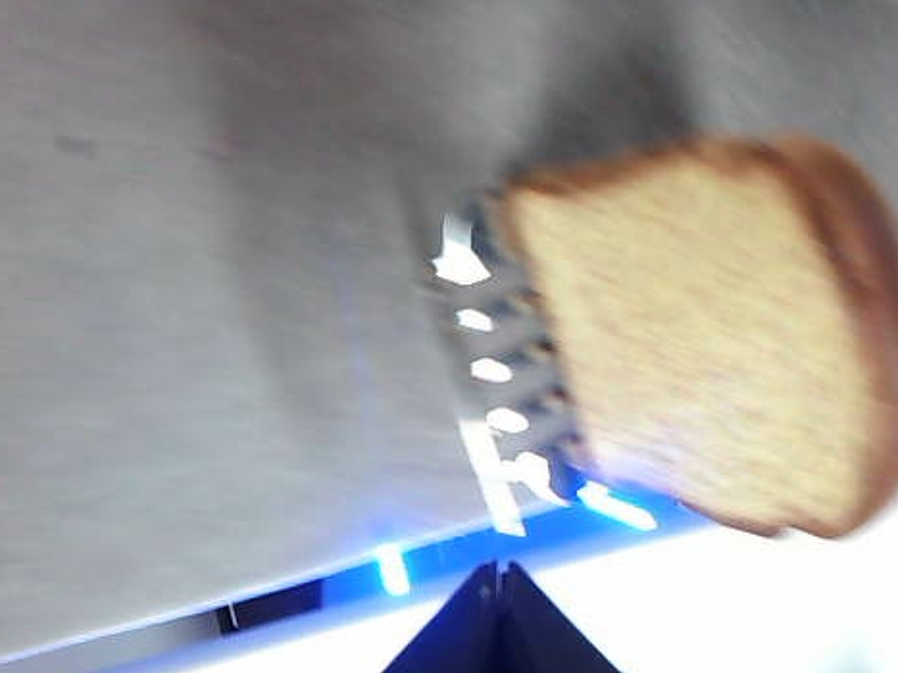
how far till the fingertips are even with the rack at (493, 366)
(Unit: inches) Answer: Around 7.2 inches
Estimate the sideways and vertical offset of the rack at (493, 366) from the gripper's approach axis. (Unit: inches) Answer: Left 0.1 inches, then down 0.8 inches
